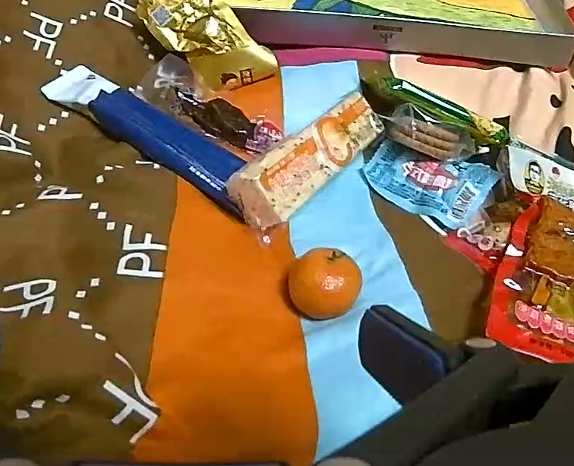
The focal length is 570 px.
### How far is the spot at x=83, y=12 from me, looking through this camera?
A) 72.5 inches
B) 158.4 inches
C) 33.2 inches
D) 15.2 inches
D

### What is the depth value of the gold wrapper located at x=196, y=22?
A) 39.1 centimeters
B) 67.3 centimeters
A

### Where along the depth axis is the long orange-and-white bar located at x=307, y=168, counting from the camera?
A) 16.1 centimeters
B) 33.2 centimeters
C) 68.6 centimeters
B

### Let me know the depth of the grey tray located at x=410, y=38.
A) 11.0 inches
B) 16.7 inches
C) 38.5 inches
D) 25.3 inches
B

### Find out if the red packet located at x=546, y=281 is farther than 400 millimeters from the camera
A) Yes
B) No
B

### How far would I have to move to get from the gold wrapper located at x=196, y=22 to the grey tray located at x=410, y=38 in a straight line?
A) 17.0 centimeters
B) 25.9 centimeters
A

